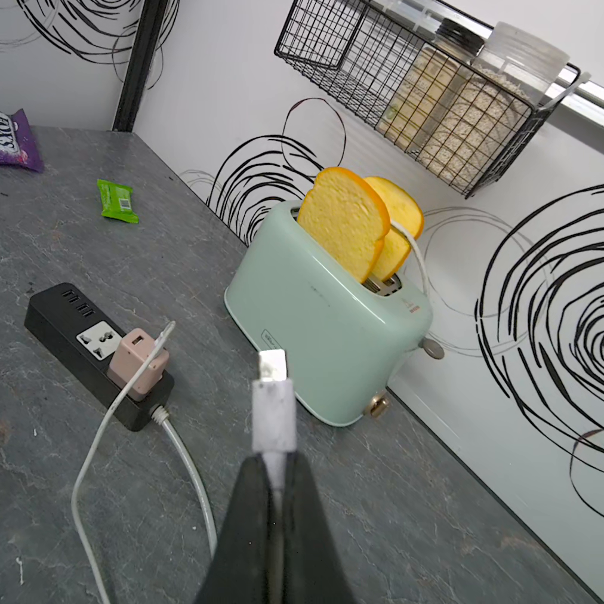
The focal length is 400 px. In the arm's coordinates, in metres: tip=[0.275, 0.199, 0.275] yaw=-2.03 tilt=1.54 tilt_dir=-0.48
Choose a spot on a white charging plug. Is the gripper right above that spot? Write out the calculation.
White charging plug: at (271, 399)
Going straight down, the gripper lands at: (276, 475)
Error right in the picture ≈ -0.007 m
Error up in the picture ≈ 0.008 m
Picture right, in the arm's axes = (cos(yaw), sin(yaw)) = (cos(-2.03), sin(-2.03)) = (-0.443, -0.896)
Picture up, in the arm's axes = (-sin(yaw), cos(yaw)) = (0.896, -0.443)
Move = error right · picture right + error up · picture up = -0.007 · (-0.443, -0.896) + 0.008 · (0.896, -0.443) = (0.010, 0.003) m
Goal = tip + move = (0.275, 0.199) + (0.010, 0.003) = (0.285, 0.202) m
Distance to move = √(0.010² + 0.003²) = 0.010 m
Lined up (within 0.02 m)? 0.010 < 0.02, so yes
